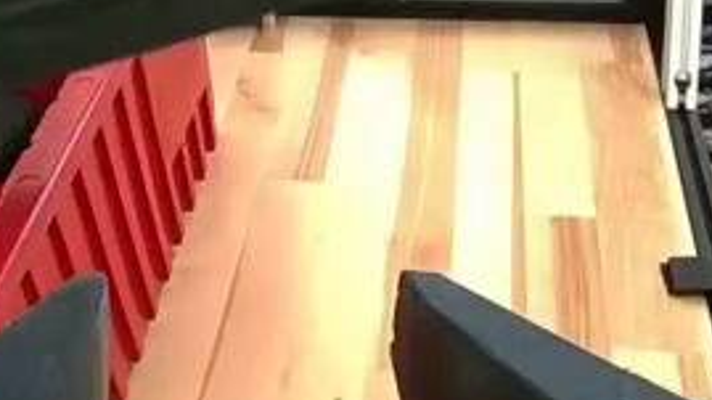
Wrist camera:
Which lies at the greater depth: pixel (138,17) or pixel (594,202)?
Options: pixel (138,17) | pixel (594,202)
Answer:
pixel (594,202)
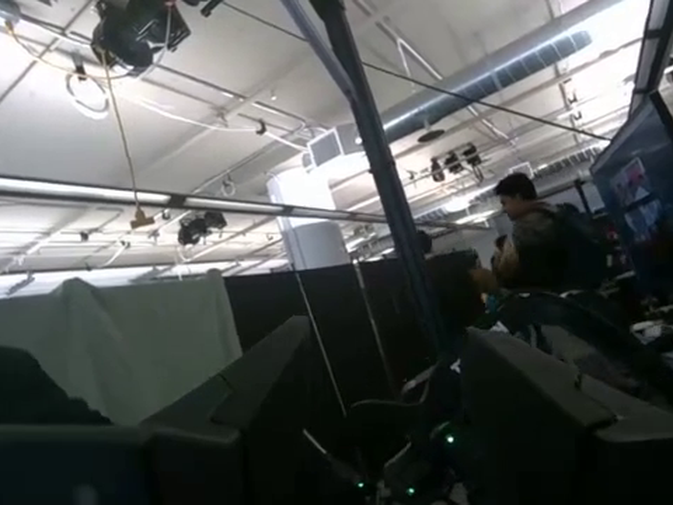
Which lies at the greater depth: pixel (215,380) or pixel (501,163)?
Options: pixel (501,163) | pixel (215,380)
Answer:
pixel (501,163)
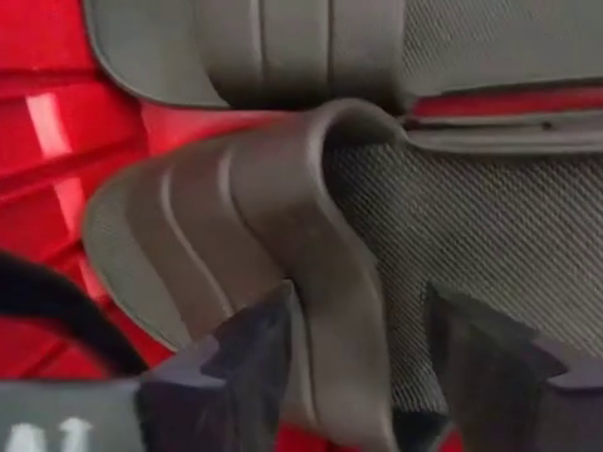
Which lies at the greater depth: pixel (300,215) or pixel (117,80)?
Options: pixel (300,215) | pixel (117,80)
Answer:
pixel (117,80)
